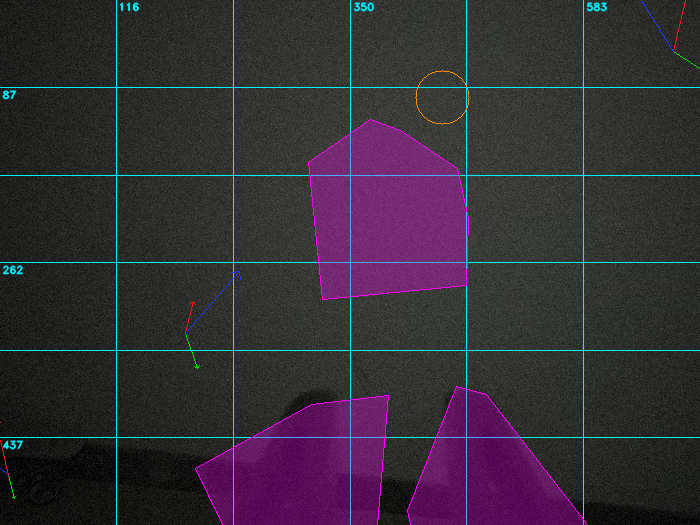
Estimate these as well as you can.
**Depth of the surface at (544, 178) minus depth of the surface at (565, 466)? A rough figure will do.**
roughly -0.13 meters

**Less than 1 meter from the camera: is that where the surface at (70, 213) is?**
yes

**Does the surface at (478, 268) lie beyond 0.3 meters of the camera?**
yes

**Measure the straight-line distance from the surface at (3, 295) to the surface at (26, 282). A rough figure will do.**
roughly 0.03 meters

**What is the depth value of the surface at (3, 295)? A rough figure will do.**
roughly 0.80 meters

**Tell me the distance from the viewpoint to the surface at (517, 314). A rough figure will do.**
roughly 0.78 meters

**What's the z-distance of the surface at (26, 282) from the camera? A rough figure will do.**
roughly 0.80 meters

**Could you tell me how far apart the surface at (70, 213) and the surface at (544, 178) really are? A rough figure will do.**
roughly 0.45 meters

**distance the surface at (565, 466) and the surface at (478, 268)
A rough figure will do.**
roughly 0.27 meters

